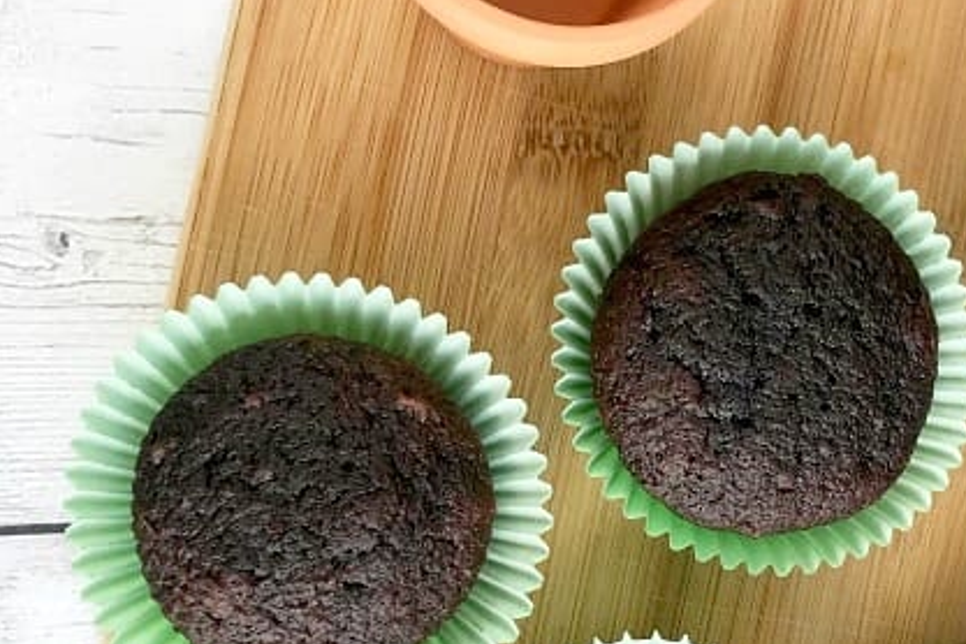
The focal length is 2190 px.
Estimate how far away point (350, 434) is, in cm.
31.2
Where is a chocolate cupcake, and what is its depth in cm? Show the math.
Pixel: (306, 510)
Edges: (84, 432), (529, 589)
Apparent size = √((529 - 84)² + (589 - 432)²) = 472 px
Physical size ≈ 6.8 cm
Distance from the camera = focal length × physical size / apparent size = 2190 × 6.8 / 472 = 31.6 cm
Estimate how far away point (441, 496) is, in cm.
31.6
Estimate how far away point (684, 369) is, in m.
0.320
